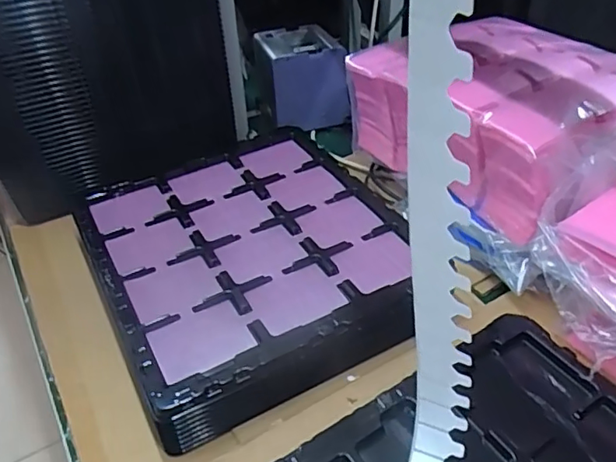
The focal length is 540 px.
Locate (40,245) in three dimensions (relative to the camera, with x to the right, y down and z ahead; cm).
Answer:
(-37.3, 2.0, 75.4)

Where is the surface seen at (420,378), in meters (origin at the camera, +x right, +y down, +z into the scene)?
(0.063, 0.083, 0.303)

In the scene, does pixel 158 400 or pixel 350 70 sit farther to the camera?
pixel 350 70

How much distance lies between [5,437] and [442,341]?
1.362 meters

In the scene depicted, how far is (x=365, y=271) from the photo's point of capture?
1.926 feet

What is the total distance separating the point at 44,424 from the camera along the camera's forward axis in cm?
129.4

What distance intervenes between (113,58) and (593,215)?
659 mm

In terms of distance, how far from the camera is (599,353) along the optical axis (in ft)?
1.426

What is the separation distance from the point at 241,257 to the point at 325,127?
0.391 metres

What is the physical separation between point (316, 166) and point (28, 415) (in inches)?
41.25

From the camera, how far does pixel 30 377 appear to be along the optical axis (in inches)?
54.75

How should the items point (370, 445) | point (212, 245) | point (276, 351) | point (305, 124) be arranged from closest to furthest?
point (370, 445) < point (276, 351) < point (212, 245) < point (305, 124)

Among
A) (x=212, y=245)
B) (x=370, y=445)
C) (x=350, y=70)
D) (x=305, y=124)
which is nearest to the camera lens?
(x=370, y=445)

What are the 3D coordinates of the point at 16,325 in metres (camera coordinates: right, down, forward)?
(-0.814, 0.264, 1.511)

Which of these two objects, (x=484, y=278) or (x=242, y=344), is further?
(x=484, y=278)

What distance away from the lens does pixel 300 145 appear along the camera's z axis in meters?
0.799

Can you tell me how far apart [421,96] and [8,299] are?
1.683 m

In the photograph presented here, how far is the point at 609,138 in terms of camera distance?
1.698 feet

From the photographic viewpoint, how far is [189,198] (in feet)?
2.286

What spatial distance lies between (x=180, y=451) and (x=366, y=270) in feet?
0.847

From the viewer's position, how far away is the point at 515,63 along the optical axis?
1.969ft

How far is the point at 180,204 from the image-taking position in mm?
688

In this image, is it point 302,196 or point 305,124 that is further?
point 305,124
